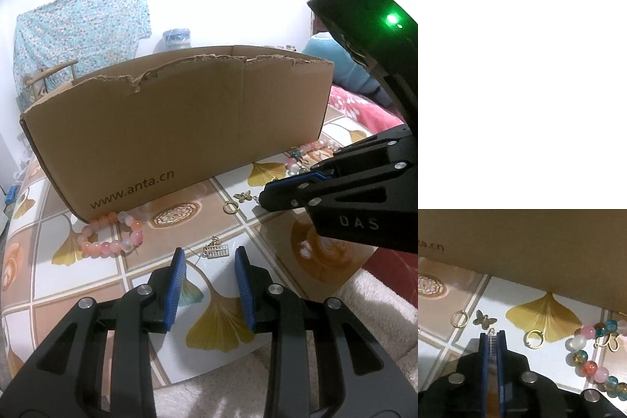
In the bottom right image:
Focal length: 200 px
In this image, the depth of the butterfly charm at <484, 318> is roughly 0.139 m.
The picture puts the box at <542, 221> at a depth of 0.091 m.
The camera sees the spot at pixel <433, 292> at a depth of 0.146 m.
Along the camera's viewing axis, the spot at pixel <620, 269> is 0.104 m out.
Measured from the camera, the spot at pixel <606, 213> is 0.075 m away.
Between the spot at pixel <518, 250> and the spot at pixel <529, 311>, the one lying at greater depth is the spot at pixel <529, 311>.
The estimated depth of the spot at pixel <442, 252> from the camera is 0.144 m.
